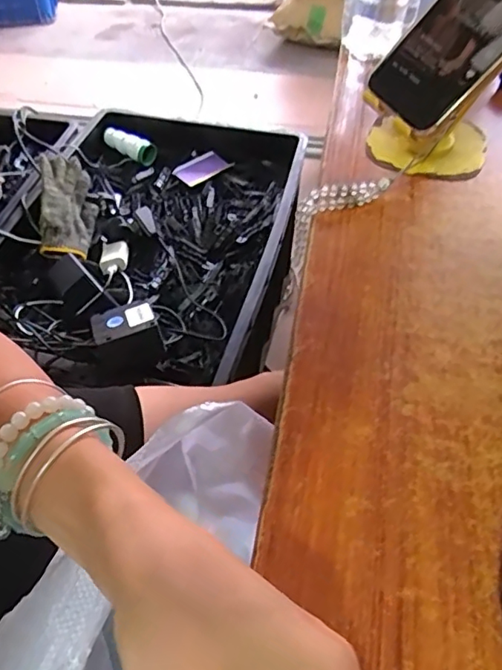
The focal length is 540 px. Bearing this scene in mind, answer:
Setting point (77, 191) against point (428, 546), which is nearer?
point (428, 546)

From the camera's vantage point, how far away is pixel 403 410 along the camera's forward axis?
11.73 inches

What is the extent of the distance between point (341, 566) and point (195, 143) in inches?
36.46

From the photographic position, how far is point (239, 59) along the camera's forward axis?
1896mm

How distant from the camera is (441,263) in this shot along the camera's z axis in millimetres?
370

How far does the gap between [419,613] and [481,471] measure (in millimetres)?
78

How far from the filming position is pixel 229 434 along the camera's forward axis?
366 mm

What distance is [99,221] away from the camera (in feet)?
2.881

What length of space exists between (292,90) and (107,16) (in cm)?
100.5

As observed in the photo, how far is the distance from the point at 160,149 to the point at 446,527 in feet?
3.066

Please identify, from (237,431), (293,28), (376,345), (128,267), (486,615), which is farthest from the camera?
(293,28)

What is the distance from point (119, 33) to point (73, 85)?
15.34 inches

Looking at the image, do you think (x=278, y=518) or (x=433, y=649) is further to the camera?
(x=278, y=518)

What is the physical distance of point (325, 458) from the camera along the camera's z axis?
27.9cm

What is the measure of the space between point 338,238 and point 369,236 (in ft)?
0.068

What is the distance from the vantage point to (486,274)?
0.371 meters

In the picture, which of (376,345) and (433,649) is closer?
(433,649)

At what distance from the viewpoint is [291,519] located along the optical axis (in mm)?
261

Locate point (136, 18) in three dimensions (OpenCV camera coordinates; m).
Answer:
(-0.444, -1.208, 2.068)

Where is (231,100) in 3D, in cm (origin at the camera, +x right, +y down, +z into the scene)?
(-6.8, -74.7, 174.3)

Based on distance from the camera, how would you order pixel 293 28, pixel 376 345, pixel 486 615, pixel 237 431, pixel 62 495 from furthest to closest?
pixel 293 28
pixel 237 431
pixel 376 345
pixel 486 615
pixel 62 495

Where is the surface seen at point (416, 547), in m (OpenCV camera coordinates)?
(0.074, 0.097, 0.253)

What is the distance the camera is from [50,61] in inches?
71.36
